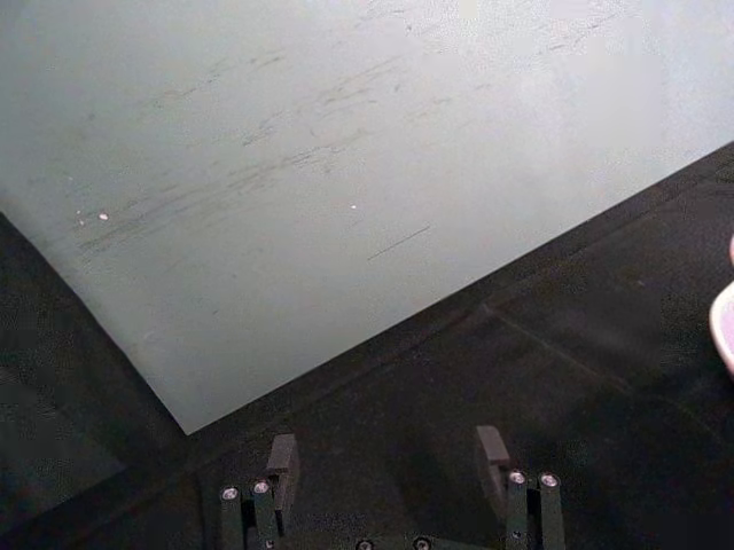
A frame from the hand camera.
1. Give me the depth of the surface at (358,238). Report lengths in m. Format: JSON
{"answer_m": 0.736}
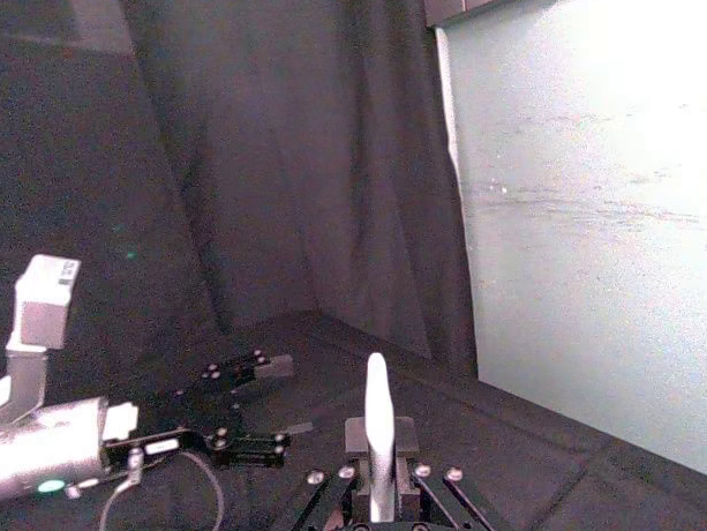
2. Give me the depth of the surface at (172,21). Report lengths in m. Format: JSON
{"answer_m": 0.680}
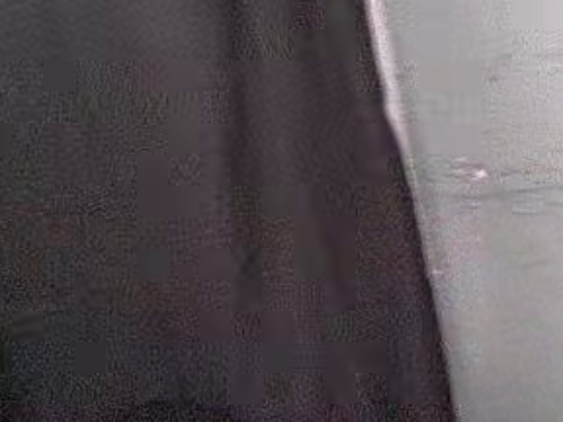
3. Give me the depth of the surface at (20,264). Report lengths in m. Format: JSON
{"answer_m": 0.801}
